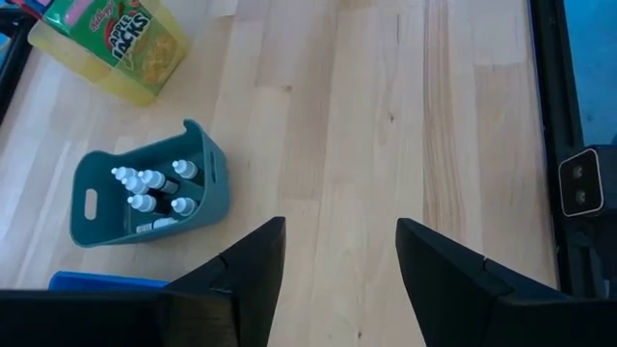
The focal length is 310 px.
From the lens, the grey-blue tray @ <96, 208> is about 33.1 cm away.
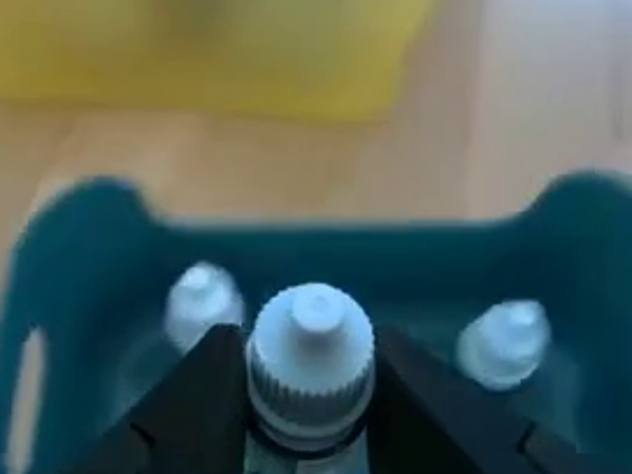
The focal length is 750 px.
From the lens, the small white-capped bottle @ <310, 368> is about 8.6 cm away.
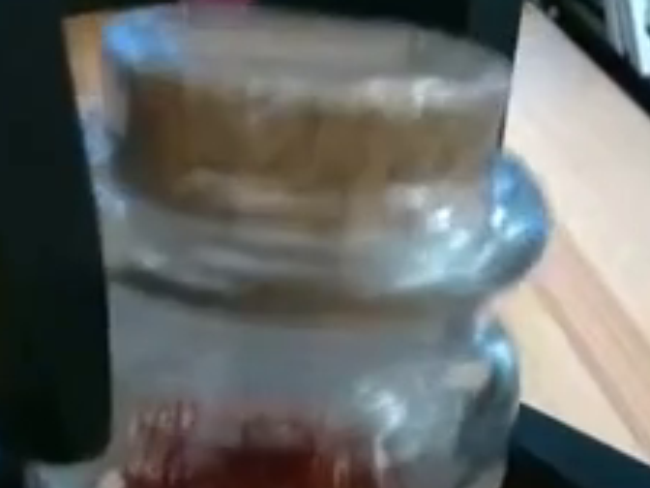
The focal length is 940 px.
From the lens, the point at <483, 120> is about 6.3 cm away.
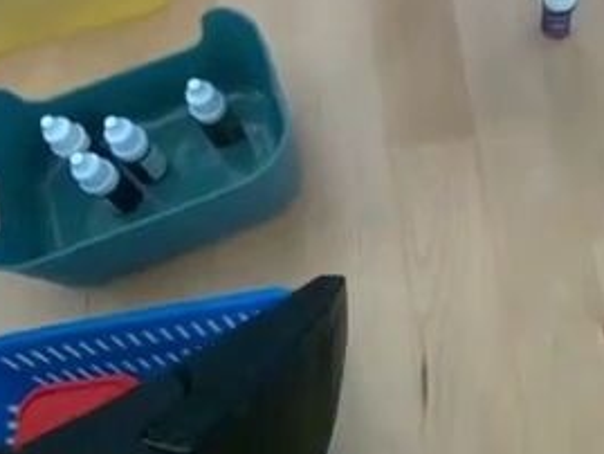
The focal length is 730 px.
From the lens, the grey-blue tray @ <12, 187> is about 40.0 cm away.
